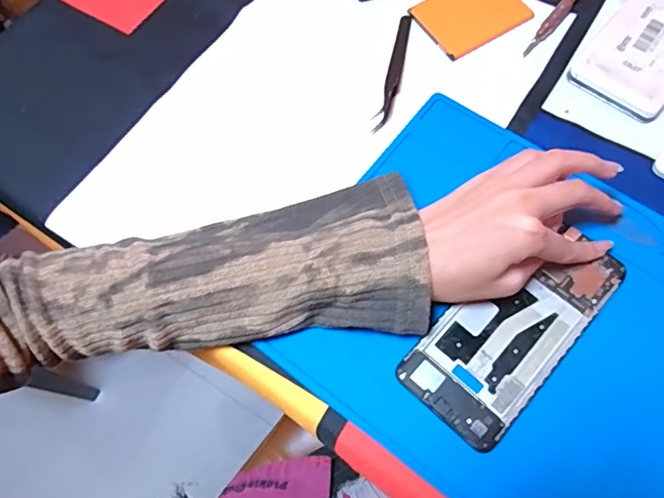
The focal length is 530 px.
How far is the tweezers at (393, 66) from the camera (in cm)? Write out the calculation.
Opposite edges: (409, 14), (381, 128)
True size parallel to the image plane ≈ 9.1 cm
Size in the image = √((409 − 381)² + (128 − 14)²) = 117 px
Distance from the camera = focal length × true size ÷ size in the image = 530 × 9.1 ÷ 117 = 41.2 cm
